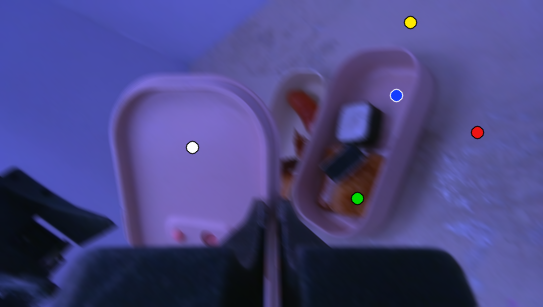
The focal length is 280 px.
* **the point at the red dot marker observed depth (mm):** 228
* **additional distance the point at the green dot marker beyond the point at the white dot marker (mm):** 110
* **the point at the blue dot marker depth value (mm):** 291
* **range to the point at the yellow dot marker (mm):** 300
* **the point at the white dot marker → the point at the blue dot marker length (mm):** 227
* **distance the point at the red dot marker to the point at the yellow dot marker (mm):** 147
